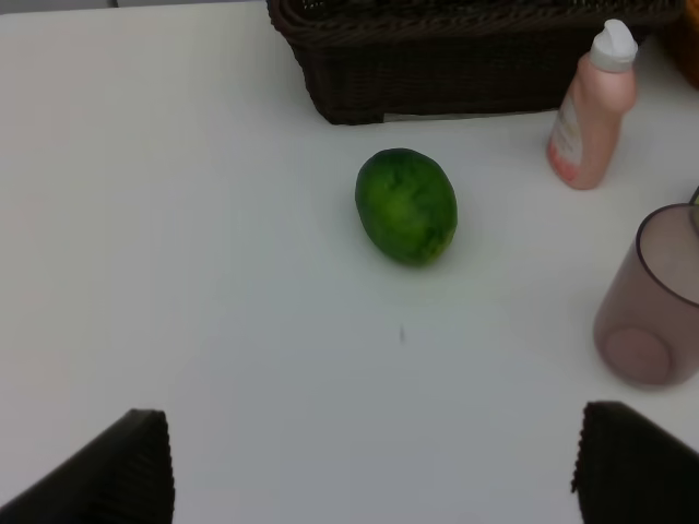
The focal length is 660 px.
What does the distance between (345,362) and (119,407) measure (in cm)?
13.5

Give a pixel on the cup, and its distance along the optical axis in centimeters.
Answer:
(655, 307), 33.7 centimeters

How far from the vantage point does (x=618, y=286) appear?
37.0 cm

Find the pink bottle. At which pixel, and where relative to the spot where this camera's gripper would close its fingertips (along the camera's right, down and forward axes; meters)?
(592, 121), offset (0.155, -0.126, 0.321)

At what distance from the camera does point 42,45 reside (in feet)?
1.958

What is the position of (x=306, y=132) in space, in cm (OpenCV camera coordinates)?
(-3.9, -10.7, 53.4)

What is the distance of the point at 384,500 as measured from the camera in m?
0.358

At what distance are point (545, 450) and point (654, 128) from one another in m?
0.295

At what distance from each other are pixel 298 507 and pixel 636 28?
0.387 metres

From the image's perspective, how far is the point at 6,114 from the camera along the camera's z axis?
0.540 metres

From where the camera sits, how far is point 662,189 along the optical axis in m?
0.494

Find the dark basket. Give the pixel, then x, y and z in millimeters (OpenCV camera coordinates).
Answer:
(437, 66), at (60, -145, 484)

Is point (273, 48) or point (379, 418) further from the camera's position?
point (273, 48)

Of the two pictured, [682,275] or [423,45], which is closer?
[682,275]

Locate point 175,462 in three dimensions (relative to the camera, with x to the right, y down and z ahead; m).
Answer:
(-0.100, 0.109, 0.369)

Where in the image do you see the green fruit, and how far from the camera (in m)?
(406, 206), 0.420 m

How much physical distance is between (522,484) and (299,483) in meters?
0.122

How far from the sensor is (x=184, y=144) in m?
0.524

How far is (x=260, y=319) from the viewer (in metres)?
0.427

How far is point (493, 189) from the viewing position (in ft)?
1.626

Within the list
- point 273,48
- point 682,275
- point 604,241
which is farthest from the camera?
point 273,48
